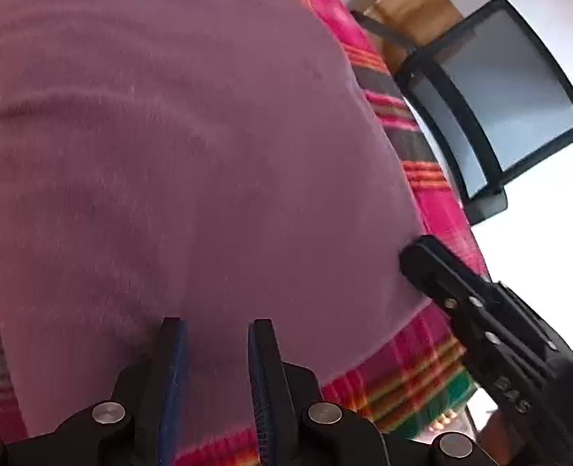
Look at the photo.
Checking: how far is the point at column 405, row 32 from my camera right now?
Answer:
118.8 cm
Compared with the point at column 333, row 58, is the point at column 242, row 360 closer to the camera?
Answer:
Yes
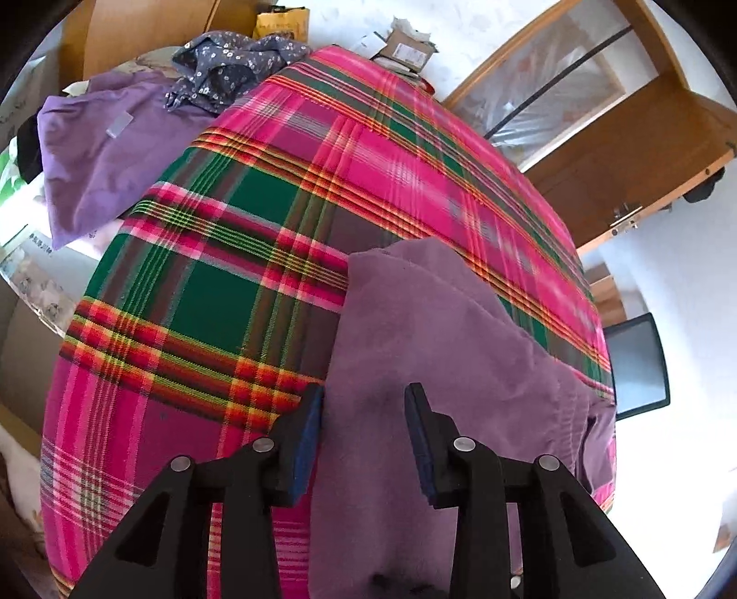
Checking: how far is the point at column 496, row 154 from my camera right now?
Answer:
48.7 cm
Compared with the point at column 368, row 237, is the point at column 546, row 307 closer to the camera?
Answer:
No
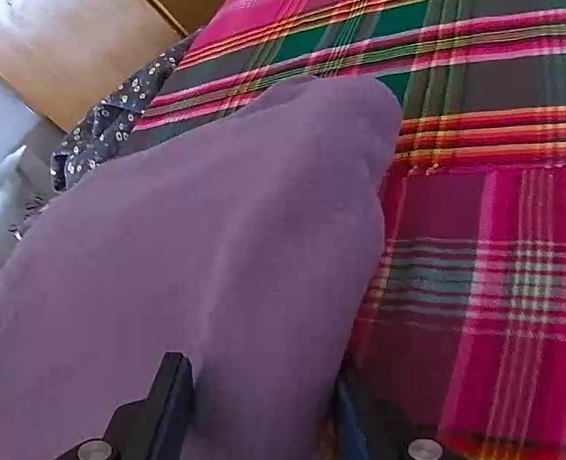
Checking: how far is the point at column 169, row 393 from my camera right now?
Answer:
9.9 cm
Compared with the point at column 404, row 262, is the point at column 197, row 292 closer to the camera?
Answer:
Yes
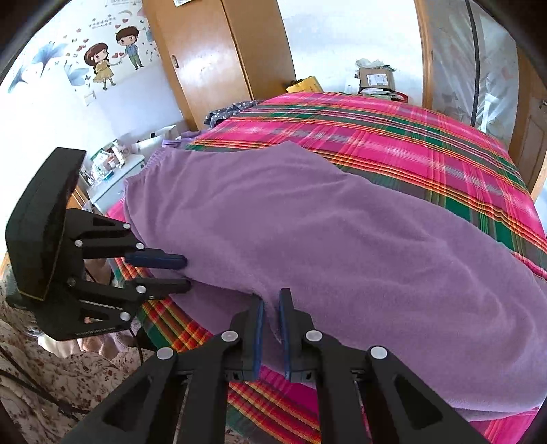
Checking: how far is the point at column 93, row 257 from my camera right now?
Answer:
14.2 cm
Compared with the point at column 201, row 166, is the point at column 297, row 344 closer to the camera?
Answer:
Yes
